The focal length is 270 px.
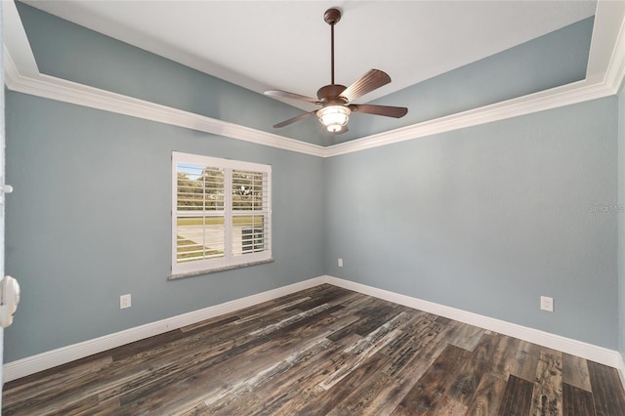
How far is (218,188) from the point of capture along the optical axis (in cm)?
335

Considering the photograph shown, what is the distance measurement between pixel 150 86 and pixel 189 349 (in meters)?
2.70

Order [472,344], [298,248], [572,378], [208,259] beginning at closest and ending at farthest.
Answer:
1. [572,378]
2. [472,344]
3. [208,259]
4. [298,248]

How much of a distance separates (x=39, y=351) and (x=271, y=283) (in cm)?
234

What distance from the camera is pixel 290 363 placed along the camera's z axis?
2336 mm

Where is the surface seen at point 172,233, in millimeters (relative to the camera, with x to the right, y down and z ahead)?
(-1532, 283, 2953)

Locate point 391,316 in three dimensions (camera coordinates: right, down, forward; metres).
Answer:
(0.95, 1.32, 3.26)

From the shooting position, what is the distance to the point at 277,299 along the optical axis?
3.86m

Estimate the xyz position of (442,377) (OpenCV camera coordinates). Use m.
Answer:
(1.04, 1.35, 2.16)

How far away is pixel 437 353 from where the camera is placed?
249cm

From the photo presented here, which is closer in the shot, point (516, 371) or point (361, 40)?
point (516, 371)

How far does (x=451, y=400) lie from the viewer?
75.5 inches

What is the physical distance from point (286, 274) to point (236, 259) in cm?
87

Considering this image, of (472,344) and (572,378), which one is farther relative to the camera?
(472,344)

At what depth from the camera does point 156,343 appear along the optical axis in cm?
267

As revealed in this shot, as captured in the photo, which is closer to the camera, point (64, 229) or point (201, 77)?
point (64, 229)

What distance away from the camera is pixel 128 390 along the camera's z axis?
6.64 ft

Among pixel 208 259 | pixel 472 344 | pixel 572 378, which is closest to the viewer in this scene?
pixel 572 378

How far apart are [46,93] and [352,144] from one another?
345 cm

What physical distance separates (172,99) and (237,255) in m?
1.99

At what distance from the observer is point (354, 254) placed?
167 inches

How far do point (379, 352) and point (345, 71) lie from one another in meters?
3.14

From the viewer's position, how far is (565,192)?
8.27 feet
